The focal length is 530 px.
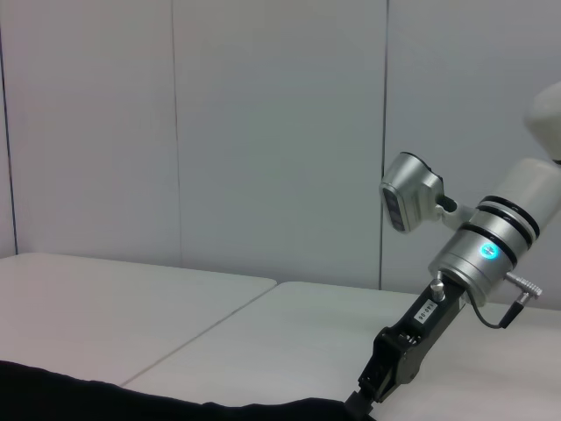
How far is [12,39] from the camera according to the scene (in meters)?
1.074

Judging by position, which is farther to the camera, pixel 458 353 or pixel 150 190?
pixel 150 190

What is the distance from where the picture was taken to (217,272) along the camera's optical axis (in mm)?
972

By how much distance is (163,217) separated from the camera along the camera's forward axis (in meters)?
1.027

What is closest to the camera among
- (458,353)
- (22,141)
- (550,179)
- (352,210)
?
(550,179)

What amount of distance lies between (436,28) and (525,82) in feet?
0.496

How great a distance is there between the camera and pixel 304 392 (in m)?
0.527

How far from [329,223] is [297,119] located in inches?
7.25

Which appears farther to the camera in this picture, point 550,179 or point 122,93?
point 122,93

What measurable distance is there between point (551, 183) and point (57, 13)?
93.2cm

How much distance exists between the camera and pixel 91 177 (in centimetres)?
106.7

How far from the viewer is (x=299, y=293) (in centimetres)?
85.4

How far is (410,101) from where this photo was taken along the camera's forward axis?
83.5 cm

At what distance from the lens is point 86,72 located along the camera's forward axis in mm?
1033

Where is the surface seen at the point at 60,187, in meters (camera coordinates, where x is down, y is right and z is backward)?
(-0.054, -0.437, -1.095)

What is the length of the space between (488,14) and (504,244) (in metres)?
0.450

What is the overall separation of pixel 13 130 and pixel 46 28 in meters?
0.217

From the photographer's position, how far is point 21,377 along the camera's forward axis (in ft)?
1.795

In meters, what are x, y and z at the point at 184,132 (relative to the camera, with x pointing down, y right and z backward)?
(-0.149, -0.166, -0.984)

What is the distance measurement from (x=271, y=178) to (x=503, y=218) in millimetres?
504

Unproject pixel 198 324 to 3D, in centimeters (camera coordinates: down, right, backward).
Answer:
(14.9, -10.2, -71.5)

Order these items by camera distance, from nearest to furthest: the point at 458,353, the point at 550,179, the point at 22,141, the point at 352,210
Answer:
the point at 550,179, the point at 458,353, the point at 352,210, the point at 22,141
